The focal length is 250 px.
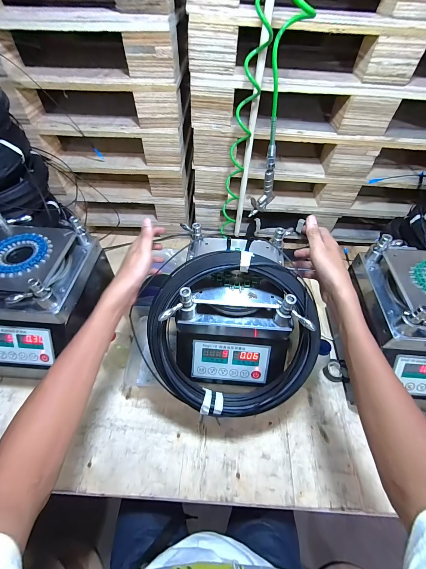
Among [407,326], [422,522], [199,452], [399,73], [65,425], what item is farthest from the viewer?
[399,73]

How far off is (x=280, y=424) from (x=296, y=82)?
0.864m

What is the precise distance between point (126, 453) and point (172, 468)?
0.335 feet

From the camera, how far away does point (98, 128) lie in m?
0.783

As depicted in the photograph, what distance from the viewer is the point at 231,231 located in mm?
1027

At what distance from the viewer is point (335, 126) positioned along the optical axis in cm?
74.6

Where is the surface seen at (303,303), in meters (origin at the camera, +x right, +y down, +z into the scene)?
(0.156, 0.033, 0.429)

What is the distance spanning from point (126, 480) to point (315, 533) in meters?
0.983

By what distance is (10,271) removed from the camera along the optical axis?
474mm

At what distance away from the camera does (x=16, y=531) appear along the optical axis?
0.252m

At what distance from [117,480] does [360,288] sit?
649mm

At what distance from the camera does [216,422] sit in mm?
569

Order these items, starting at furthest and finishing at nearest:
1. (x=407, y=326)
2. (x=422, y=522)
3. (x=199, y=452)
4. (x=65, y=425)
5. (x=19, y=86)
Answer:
(x=19, y=86)
(x=199, y=452)
(x=407, y=326)
(x=65, y=425)
(x=422, y=522)

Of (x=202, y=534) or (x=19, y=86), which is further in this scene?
(x=19, y=86)

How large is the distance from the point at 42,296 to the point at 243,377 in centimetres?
41.0

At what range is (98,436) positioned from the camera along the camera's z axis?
54.7 cm

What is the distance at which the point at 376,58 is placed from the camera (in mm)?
609

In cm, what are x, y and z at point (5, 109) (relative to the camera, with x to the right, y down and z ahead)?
(-51.8, -43.5, 62.5)

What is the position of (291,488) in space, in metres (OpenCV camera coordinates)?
(0.156, 0.404, 0.498)

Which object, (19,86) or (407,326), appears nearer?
(407,326)

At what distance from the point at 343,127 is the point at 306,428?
0.812m

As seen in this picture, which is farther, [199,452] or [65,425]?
[199,452]

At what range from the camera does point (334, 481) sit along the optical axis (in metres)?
0.505
